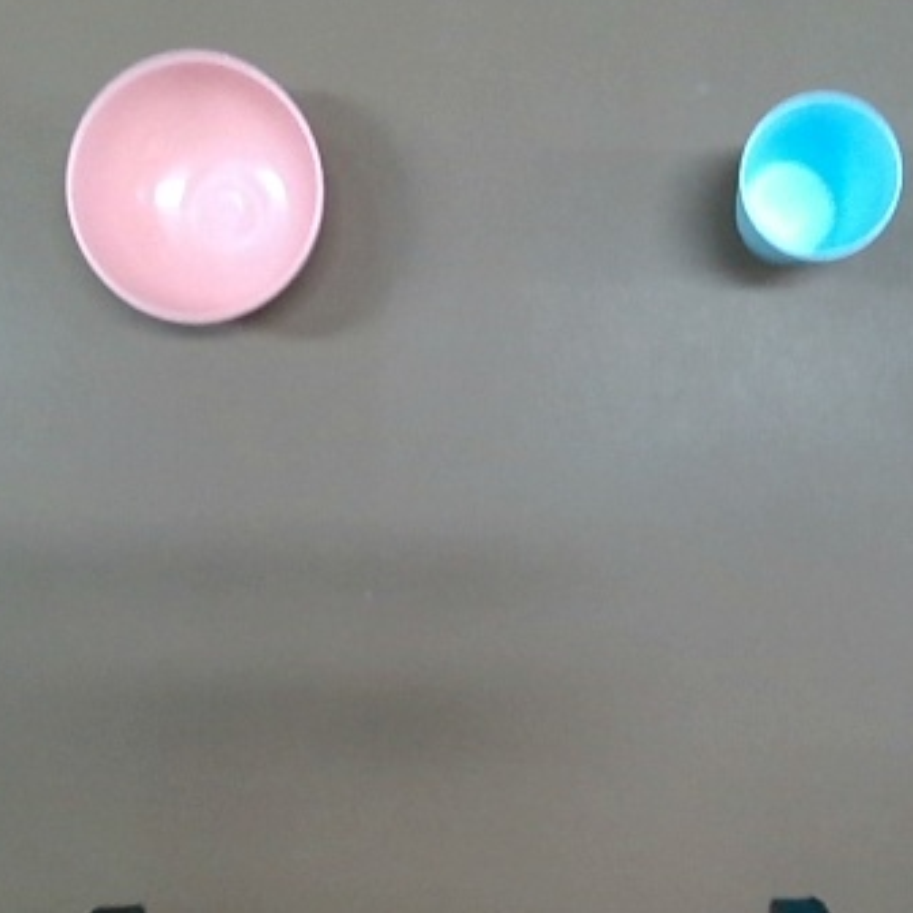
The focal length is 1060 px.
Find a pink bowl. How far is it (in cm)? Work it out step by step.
Location: (191, 158)
Opposite edges: (100, 92), (288, 280)
Apparent size = √((288 - 100)² + (280 - 92)²) = 266 px
Actual size ≈ 13.2 cm
Distance from the camera = focal length · actual size / apparent size = 1060 · 13.2 / 266 = 52.6 cm
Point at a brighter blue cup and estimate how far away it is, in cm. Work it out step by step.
Location: (819, 167)
Opposite edges: (740, 176), (900, 176)
Apparent size = 900 - 740 = 160 px
Actual size ≈ 8.5 cm
Distance from the camera = focal length · actual size / apparent size = 1060 · 8.5 / 160 = 56.3 cm
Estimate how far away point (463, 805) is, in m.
0.614
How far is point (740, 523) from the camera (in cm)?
59.0
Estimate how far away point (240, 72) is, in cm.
53.1
